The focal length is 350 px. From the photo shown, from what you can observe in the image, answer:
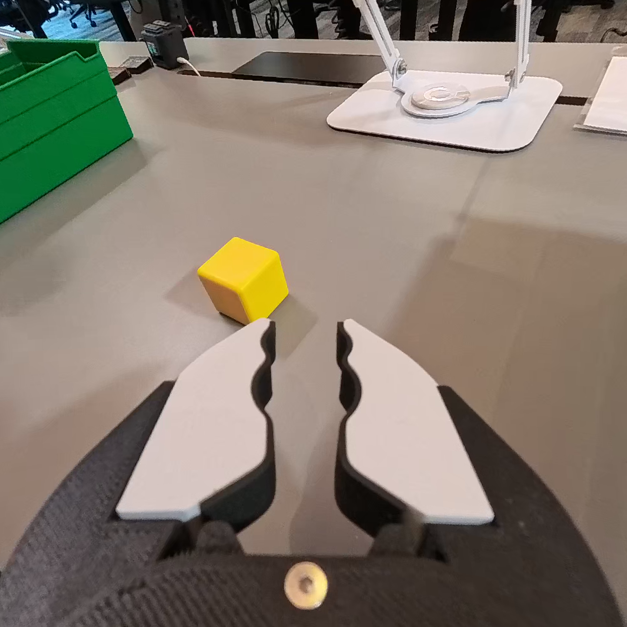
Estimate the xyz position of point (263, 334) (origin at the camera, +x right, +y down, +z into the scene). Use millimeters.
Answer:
(-17, 8, 117)

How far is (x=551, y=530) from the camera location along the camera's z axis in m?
0.06

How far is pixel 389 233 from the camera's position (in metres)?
0.30

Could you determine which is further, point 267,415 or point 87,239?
point 87,239

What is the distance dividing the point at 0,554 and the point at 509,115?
0.54 meters

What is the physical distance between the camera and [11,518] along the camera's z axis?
0.18m

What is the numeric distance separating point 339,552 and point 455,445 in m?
0.12

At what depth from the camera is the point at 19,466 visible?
0.672ft

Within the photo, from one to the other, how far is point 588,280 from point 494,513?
0.24m

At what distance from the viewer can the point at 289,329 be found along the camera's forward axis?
0.810ft

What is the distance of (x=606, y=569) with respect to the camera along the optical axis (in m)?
0.14

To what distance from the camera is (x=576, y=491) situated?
16.0 cm

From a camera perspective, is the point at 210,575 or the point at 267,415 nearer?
the point at 210,575

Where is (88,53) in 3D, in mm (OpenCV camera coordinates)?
(-271, -307, 445)

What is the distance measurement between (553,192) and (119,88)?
2.336 ft

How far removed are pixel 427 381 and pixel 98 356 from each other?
0.812ft

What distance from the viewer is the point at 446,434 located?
0.08 metres

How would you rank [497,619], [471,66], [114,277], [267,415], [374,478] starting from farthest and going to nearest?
[471,66]
[114,277]
[267,415]
[374,478]
[497,619]

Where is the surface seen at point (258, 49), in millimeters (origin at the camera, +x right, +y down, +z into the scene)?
(-102, -473, 682)

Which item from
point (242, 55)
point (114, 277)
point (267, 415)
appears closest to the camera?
point (267, 415)

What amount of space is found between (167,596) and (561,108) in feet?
1.67

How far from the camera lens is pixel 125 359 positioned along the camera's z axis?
0.25m

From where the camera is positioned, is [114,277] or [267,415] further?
[114,277]
